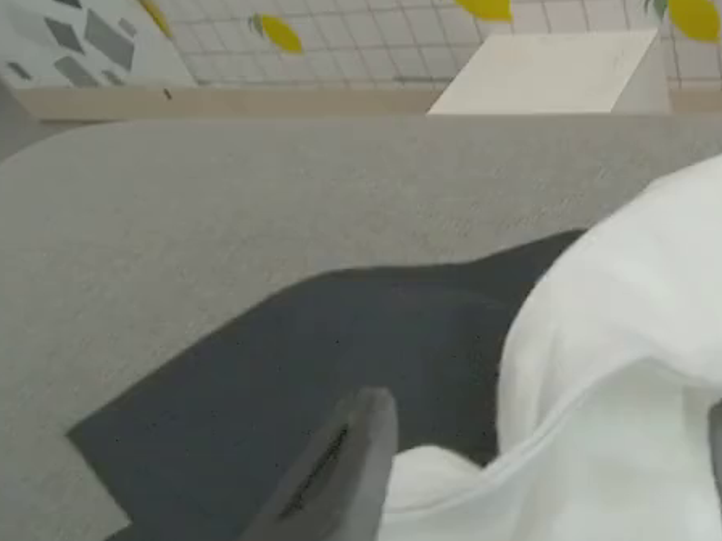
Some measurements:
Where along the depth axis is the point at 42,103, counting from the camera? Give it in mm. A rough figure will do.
1755 millimetres
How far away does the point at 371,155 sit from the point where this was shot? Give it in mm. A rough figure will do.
434 millimetres
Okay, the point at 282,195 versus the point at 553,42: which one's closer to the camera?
The point at 282,195
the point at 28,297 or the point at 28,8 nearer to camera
The point at 28,297
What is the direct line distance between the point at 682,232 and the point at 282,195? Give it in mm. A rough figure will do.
270 millimetres
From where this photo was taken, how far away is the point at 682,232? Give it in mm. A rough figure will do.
191 millimetres
